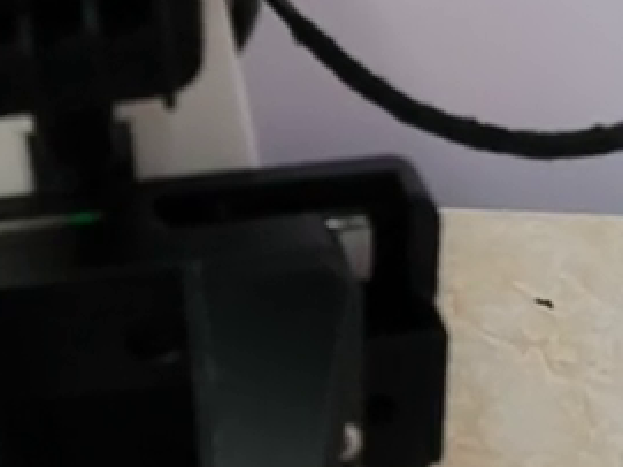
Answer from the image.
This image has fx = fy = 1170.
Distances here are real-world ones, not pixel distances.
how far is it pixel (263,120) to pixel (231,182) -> They're about 55.8 cm apart.
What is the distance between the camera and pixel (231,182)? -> Approximately 17.0 cm.
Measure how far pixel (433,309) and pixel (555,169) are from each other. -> The distance is about 58.9 cm.
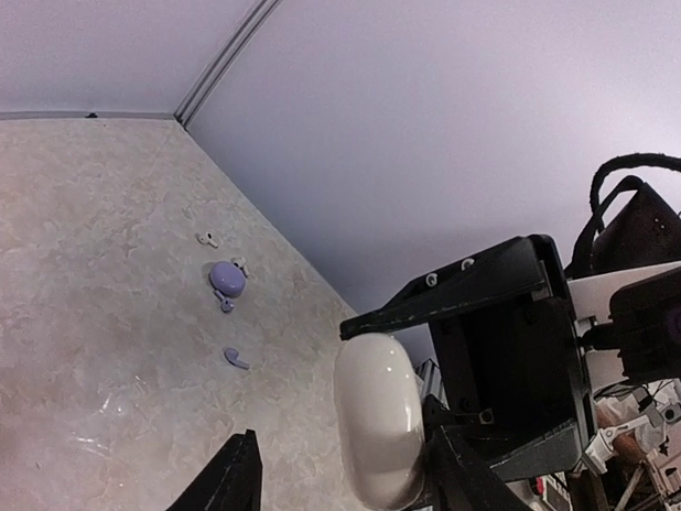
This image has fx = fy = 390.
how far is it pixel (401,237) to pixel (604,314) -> They're about 57.9 cm apart.
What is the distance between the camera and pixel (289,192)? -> Approximately 75.9 cm.
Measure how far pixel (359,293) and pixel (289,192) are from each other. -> The distance is about 24.4 cm.
